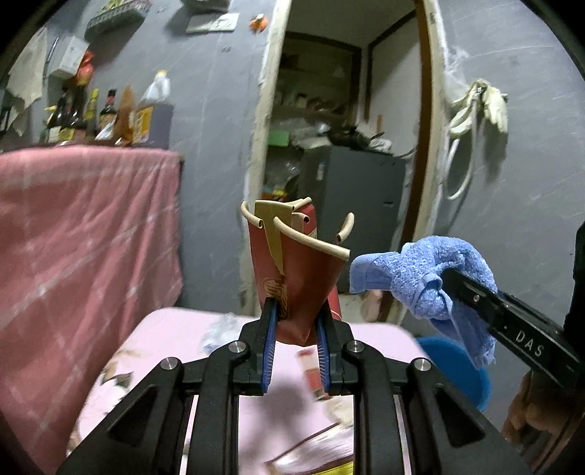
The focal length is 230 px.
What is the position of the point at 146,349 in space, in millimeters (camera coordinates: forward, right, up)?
(231, -198, -138)

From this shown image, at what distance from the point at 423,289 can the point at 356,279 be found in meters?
0.062

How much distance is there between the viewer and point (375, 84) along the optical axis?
1.427 meters

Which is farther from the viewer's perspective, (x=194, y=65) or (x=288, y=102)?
(x=288, y=102)

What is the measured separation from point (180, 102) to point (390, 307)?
122.9 cm

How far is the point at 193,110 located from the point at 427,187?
0.923 meters

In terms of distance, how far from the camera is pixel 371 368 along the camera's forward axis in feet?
0.205

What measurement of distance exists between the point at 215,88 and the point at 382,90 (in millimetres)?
1435

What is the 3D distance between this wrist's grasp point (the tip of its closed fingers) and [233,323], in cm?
20.2

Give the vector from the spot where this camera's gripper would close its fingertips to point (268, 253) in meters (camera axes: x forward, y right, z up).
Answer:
(-0.028, -0.012, 0.031)

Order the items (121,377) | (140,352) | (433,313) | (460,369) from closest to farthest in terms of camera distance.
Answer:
(433,313), (121,377), (140,352), (460,369)

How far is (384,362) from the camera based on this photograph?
2.57 inches

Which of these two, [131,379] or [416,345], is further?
[416,345]

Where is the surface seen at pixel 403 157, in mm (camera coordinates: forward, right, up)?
(1164, 662, 536)

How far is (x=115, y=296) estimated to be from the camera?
26.3cm

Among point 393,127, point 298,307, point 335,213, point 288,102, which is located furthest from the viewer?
point 288,102

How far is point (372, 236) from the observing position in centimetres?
123.7

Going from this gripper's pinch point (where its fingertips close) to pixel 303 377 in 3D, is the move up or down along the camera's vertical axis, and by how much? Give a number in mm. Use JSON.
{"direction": "down", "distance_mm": 128}

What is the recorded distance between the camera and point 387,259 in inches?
6.86

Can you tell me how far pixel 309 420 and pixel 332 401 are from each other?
4.0 centimetres

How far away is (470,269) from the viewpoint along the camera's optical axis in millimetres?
139

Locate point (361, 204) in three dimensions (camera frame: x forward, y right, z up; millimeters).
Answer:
(1152, 362, 223)

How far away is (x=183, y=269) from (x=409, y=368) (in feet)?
2.563

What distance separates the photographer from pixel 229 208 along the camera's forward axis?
0.681 meters

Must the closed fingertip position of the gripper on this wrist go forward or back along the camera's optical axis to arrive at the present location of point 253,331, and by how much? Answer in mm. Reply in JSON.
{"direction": "back", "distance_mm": 44}

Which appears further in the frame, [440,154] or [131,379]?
[440,154]

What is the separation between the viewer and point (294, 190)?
5.312 feet
